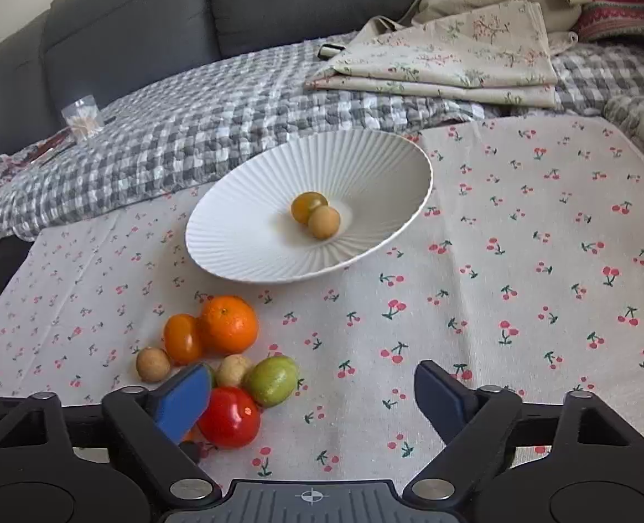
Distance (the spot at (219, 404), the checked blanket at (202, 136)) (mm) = 384
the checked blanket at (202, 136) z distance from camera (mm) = 501
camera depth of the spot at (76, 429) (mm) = 76
